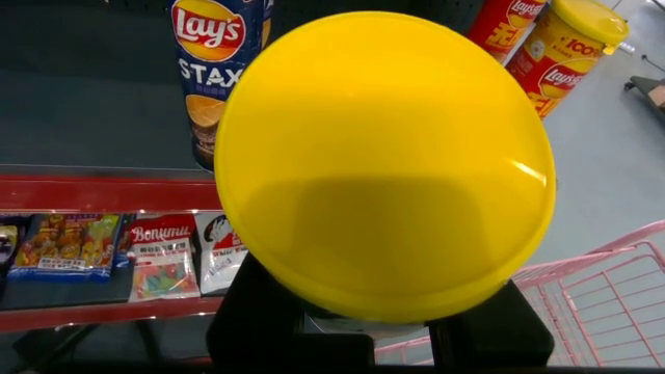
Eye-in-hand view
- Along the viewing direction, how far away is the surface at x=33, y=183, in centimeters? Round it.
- 32cm
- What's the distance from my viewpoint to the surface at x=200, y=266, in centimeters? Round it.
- 71cm
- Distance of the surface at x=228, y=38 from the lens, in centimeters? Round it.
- 24cm
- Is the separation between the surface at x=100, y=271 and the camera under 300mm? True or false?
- False
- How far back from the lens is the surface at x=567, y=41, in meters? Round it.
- 0.32m
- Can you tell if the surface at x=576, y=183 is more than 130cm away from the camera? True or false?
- True
